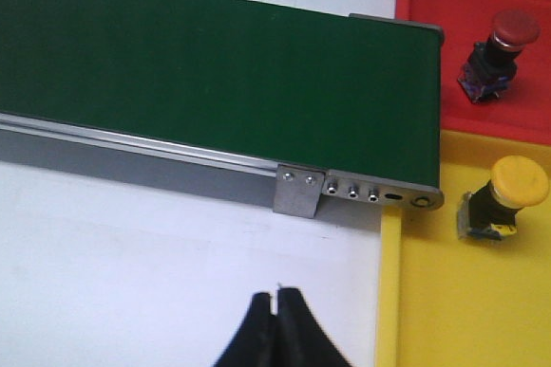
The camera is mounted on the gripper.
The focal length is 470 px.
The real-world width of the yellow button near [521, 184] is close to 0.037 meters.
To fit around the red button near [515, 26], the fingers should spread 0.036 meters.
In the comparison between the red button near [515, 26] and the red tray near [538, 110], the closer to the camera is the red button.
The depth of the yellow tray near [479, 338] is 0.336 meters.
